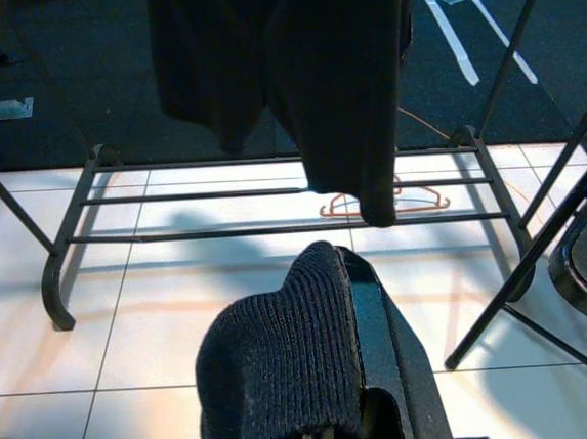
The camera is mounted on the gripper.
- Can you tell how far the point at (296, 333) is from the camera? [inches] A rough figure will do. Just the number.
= 3
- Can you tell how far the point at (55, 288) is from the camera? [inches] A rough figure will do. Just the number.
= 34
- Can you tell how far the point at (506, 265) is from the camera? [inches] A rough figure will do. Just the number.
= 38
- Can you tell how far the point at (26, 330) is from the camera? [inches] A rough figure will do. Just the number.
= 36
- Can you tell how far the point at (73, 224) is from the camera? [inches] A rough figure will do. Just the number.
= 36
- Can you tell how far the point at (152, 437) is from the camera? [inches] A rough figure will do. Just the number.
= 31
